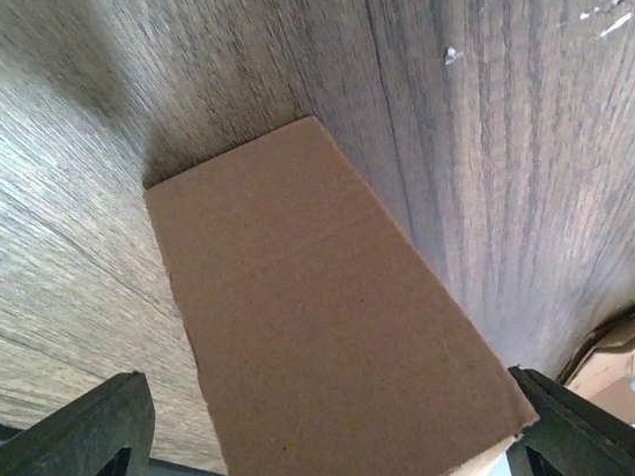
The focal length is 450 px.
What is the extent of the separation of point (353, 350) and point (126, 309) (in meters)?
0.102

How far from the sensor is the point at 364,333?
0.269 feet

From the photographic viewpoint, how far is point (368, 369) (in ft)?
0.257

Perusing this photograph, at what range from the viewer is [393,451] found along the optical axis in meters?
0.070

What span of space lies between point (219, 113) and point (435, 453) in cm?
8.9

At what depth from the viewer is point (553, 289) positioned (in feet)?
1.023

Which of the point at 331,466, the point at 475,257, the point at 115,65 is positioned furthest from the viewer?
the point at 475,257

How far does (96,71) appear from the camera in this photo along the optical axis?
9.5cm

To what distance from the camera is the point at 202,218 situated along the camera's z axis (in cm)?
10.6

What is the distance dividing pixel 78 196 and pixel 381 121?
87mm

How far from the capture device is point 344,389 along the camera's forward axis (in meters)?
0.077

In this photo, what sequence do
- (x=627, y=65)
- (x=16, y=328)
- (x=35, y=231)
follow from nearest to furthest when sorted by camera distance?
(x=35, y=231), (x=16, y=328), (x=627, y=65)

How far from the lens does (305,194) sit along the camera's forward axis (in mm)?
106

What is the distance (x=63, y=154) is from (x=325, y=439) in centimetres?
8.6

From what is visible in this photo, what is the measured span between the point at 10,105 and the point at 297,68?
2.50 inches

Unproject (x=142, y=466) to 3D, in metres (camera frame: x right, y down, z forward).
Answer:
(-0.035, 0.046, 0.091)

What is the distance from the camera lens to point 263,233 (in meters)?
0.100

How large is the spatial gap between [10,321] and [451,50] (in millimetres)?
154

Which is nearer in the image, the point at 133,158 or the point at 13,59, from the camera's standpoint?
the point at 13,59

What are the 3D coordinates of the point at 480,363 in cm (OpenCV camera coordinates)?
(2.8, 2.1, 7.6)

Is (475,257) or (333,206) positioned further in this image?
(475,257)

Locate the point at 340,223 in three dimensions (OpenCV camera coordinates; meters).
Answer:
(0.005, -0.003, 0.099)

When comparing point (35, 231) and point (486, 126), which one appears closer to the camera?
point (35, 231)
